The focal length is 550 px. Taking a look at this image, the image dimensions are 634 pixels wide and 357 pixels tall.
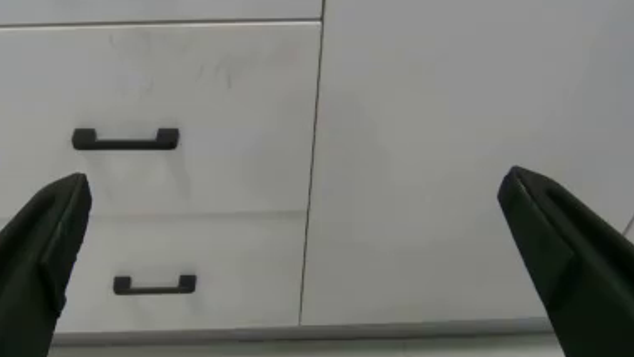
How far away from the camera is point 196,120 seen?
53.2 centimetres

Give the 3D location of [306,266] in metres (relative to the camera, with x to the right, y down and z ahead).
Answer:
(-0.015, 0.109, 0.673)

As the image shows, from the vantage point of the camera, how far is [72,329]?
692mm

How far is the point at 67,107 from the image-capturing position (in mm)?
507

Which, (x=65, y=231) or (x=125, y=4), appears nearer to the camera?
(x=65, y=231)

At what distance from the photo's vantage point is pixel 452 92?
0.552 m

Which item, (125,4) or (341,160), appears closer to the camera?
(125,4)

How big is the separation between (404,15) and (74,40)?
0.291m

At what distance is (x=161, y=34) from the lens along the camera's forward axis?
1.569ft

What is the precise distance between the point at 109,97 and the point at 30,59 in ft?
0.245

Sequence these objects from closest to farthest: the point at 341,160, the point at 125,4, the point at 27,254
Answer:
the point at 27,254, the point at 125,4, the point at 341,160

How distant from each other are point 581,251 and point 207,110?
454 mm

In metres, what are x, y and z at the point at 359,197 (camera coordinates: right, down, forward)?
(0.045, 0.022, 0.617)

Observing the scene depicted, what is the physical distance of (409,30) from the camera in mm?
509

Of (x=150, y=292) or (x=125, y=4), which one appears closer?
(x=125, y=4)

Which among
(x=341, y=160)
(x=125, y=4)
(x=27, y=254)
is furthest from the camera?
(x=341, y=160)

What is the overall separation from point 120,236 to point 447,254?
0.396 metres

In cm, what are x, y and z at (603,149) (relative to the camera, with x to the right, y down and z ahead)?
(30.3, -2.9, 62.1)

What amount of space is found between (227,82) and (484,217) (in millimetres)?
342

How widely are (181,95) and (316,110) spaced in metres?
0.132

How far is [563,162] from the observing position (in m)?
0.625

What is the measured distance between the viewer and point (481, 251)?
695 millimetres

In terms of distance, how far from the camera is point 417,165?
1.975 ft
